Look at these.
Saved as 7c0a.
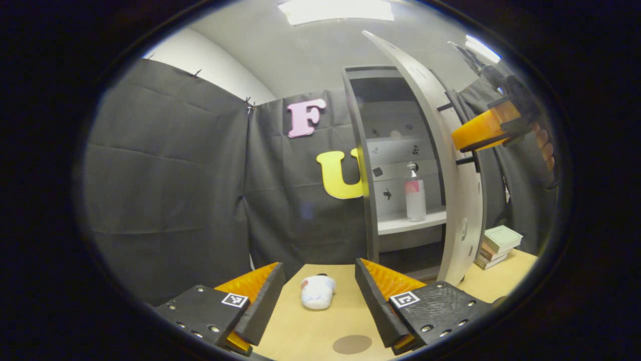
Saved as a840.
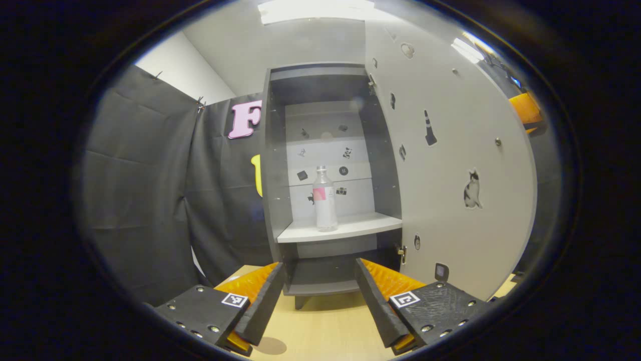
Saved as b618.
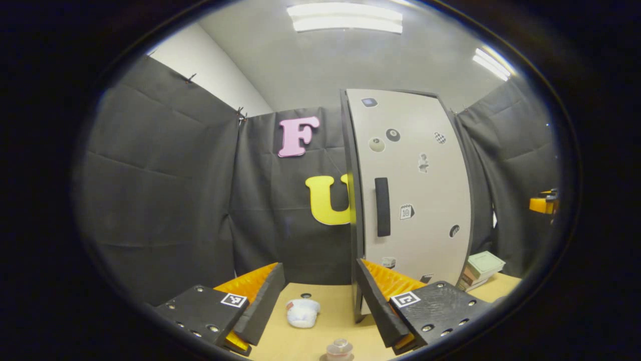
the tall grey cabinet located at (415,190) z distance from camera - 38 cm
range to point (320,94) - 271 cm
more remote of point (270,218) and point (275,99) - point (275,99)
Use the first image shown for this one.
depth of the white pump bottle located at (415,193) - 45 cm
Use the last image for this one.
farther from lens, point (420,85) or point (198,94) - point (420,85)
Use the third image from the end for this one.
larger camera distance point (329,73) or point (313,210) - point (329,73)
